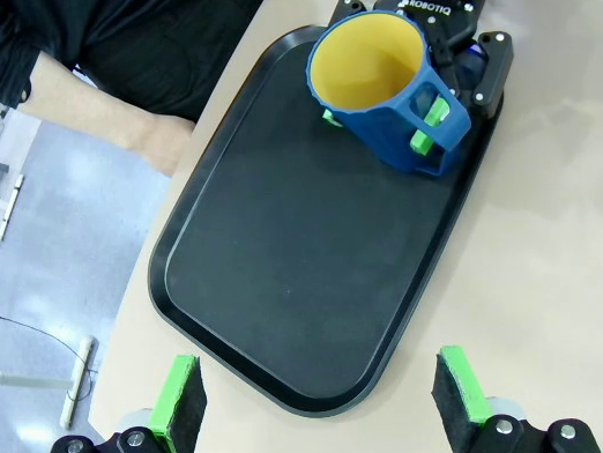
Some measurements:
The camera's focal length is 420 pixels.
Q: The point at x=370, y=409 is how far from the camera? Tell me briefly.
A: Around 29.1 cm.
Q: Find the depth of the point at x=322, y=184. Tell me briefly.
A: I'd estimate 36.8 cm.
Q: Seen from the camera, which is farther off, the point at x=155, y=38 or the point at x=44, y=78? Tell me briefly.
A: The point at x=155, y=38.
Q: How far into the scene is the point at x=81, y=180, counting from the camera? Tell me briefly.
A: Looks like 211.1 cm.
